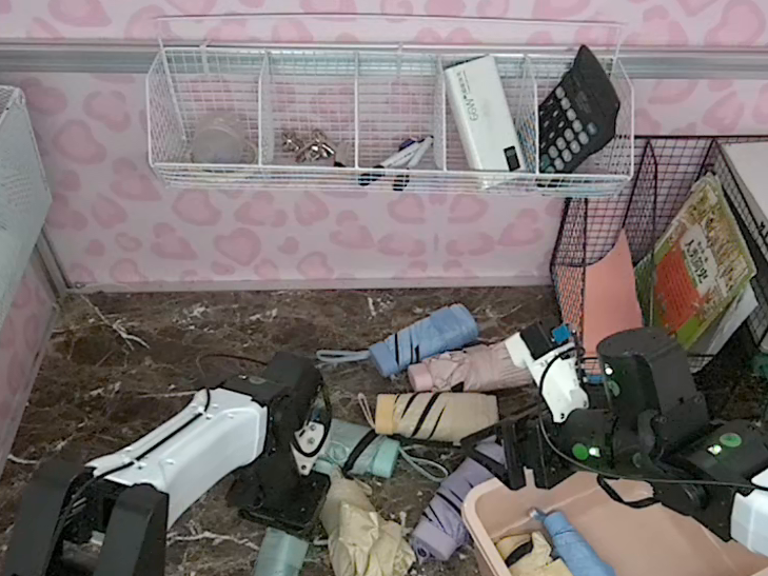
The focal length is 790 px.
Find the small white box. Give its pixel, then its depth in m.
(481, 100), 0.929 m
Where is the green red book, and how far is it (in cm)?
(702, 264), 103.1 cm
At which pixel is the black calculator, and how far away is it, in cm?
(575, 118), 93.5 cm
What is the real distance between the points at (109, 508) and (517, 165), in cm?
63.0
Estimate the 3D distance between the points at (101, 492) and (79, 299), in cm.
77.9
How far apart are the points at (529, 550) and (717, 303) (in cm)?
39.7
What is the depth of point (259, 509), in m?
0.844
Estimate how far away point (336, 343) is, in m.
1.162
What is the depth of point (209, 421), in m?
0.635
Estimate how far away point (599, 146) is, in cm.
91.5
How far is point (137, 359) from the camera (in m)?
1.145
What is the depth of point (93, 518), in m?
0.543
